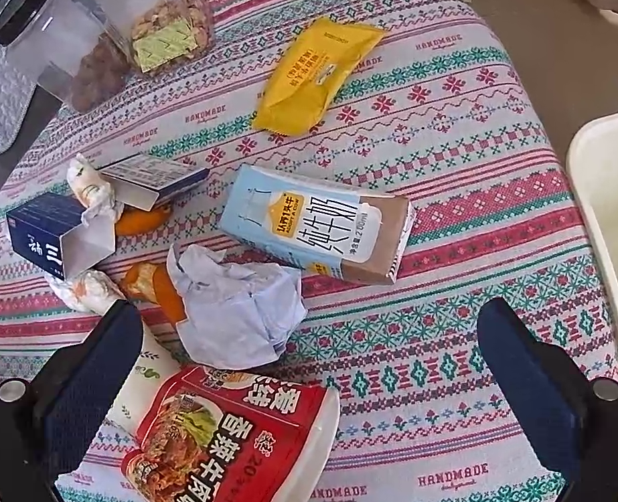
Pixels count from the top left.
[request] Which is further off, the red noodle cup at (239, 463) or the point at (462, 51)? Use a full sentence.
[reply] Depth comparison of the red noodle cup at (239, 463) and the point at (462, 51): the farther is the point at (462, 51).
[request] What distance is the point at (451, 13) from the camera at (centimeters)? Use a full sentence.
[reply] As far as I can tell, the point at (451, 13) is 30.7 cm from the camera.
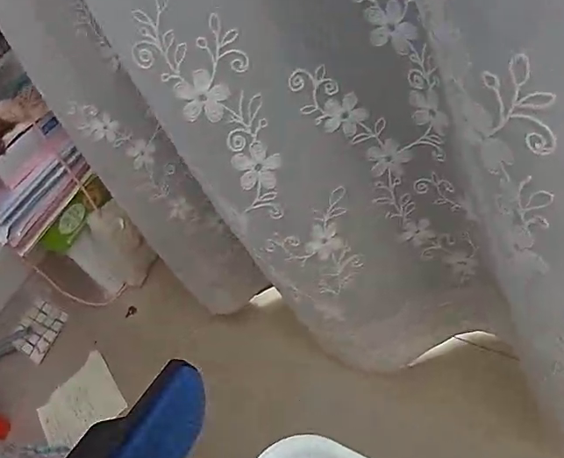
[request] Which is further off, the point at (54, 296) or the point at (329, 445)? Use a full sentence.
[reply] Depth comparison of the point at (54, 296) and the point at (329, 445): the farther is the point at (54, 296).
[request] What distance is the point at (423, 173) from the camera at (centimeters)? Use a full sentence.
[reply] As far as I can tell, the point at (423, 173) is 41.9 cm from the camera.
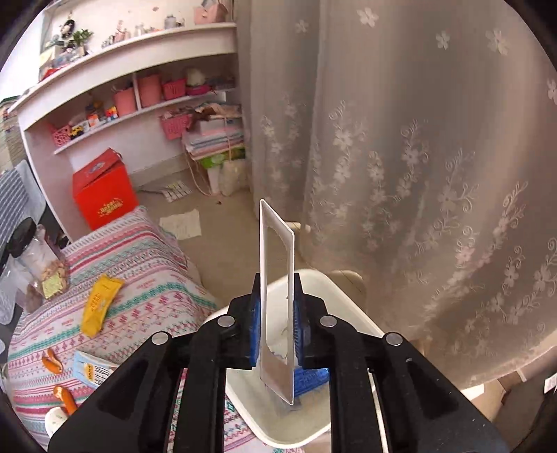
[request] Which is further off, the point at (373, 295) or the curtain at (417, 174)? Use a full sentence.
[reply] Depth comparison of the point at (373, 295) and the curtain at (417, 174): the farther is the point at (373, 295).
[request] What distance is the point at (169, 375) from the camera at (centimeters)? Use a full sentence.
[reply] As far as I can tell, the point at (169, 375) is 5.4 cm from the camera.
